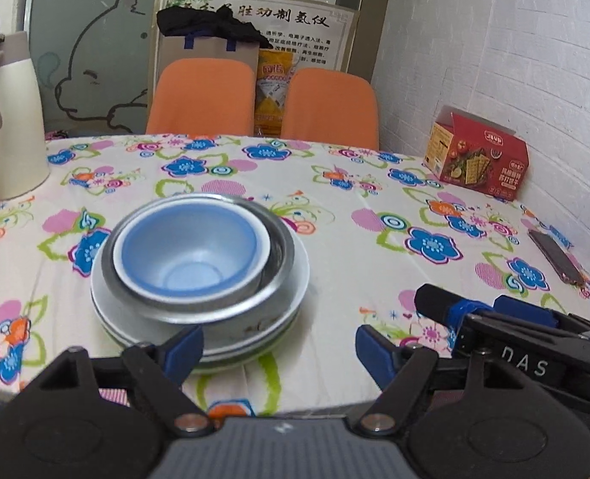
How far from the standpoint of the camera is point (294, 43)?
1306 mm

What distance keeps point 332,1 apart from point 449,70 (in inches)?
28.13

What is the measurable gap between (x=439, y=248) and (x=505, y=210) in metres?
0.330

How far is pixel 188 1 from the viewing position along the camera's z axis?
109.3cm

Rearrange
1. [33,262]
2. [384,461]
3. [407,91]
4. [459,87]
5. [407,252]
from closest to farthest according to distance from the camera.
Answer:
[384,461] → [33,262] → [407,252] → [459,87] → [407,91]

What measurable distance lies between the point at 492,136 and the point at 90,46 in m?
1.715

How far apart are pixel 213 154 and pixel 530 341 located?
1.793ft

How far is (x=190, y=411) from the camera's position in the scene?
60mm

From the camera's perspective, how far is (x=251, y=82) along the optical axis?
0.954 meters

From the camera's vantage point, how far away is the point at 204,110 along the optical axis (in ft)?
3.154

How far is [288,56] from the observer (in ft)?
4.342

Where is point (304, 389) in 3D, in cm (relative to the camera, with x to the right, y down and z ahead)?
(0.7, 10.7, 20.9)

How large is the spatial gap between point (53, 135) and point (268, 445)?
178.5cm

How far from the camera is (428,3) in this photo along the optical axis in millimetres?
906

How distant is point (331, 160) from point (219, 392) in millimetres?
504

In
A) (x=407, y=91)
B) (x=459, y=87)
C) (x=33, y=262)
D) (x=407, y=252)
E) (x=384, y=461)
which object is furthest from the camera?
(x=407, y=91)

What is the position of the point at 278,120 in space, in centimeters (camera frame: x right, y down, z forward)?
(-7.2, -53.7, 136.6)

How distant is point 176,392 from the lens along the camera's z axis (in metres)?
0.067

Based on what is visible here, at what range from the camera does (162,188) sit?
0.420m

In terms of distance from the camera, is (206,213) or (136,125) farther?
(136,125)

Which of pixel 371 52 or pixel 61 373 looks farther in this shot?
pixel 371 52

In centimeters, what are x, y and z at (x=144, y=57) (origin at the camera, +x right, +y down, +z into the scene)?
(-72.5, -89.9, 123.7)
